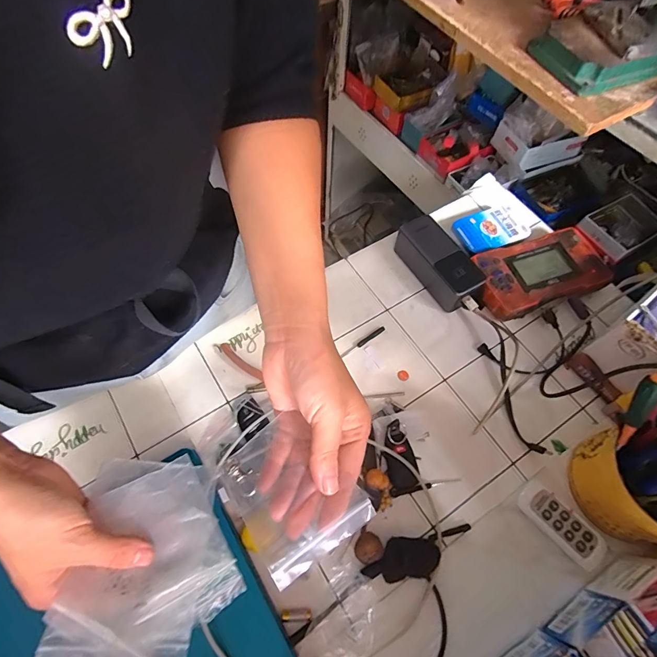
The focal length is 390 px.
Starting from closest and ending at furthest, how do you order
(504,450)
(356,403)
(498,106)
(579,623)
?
(356,403) < (579,623) < (504,450) < (498,106)

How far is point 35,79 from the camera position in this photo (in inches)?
5.75

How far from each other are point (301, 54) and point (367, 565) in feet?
1.43

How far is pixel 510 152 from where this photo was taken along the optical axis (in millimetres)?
804

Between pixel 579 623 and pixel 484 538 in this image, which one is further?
pixel 484 538

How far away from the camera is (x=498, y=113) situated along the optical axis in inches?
33.10

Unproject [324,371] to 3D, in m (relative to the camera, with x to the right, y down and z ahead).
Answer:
(-0.003, 0.028, 0.253)

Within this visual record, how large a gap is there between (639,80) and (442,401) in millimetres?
489

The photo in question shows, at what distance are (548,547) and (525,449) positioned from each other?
0.326 feet

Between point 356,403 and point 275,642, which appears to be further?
point 275,642

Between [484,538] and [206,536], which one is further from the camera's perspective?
[484,538]

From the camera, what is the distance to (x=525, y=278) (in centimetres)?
53.7

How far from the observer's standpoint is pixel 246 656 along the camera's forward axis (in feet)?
1.12

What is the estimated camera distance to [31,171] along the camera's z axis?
163mm

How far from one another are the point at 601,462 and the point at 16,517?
0.49 m

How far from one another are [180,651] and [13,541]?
0.13 m

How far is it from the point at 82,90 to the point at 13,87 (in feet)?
0.08

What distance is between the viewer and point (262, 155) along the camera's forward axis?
0.28 m

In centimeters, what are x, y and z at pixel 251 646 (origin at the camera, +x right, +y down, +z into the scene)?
(-6.9, 28.3, 34.6)

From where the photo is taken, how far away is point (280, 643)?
34.9 centimetres

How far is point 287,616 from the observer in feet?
1.21

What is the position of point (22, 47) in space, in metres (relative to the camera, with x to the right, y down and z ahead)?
(-0.108, -0.099, 0.139)

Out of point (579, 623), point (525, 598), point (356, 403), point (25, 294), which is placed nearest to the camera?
point (25, 294)
